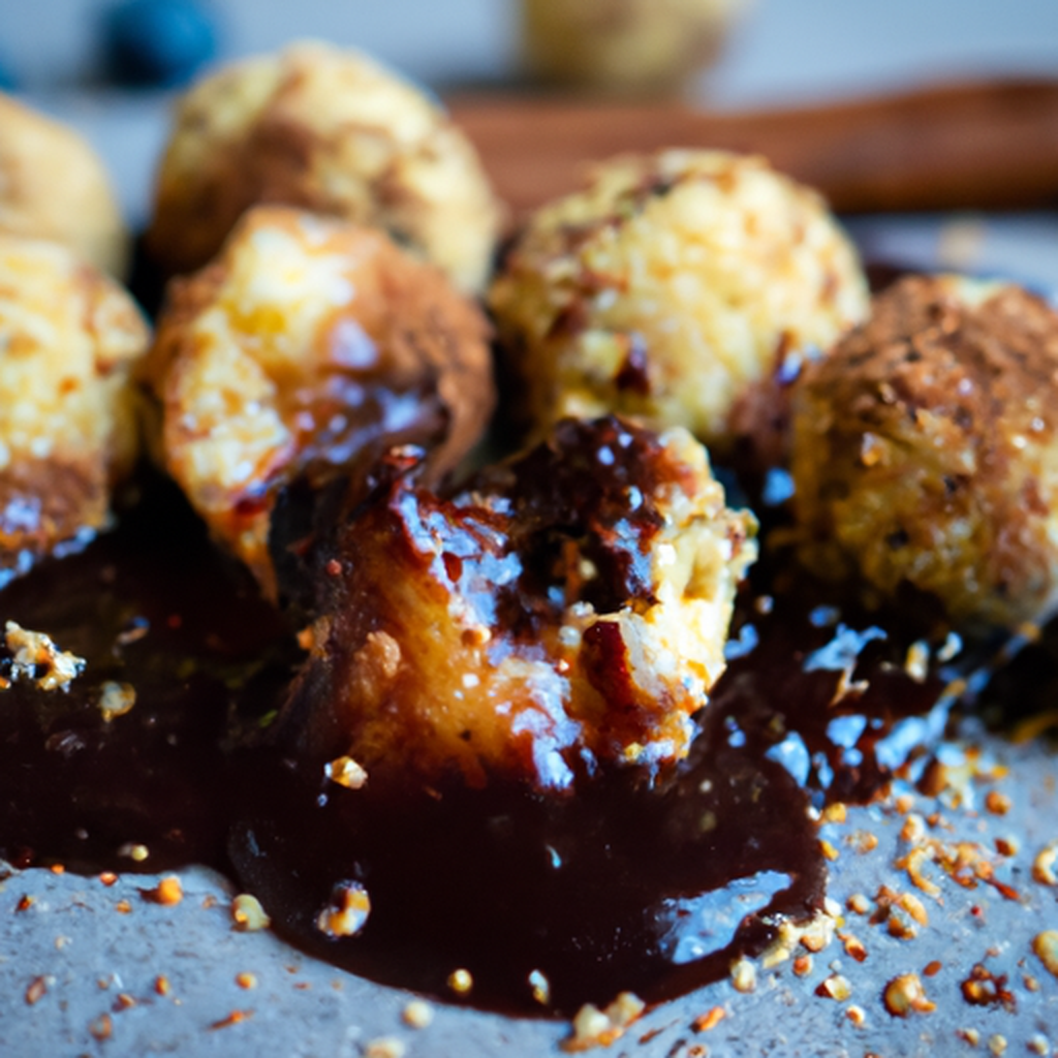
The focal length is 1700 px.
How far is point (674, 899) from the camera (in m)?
0.119
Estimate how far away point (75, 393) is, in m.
0.143
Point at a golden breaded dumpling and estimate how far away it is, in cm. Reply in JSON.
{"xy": [525, 612], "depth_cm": 12.6}
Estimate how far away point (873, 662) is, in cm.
13.7
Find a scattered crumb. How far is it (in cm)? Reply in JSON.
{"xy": [604, 1023], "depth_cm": 11.3}
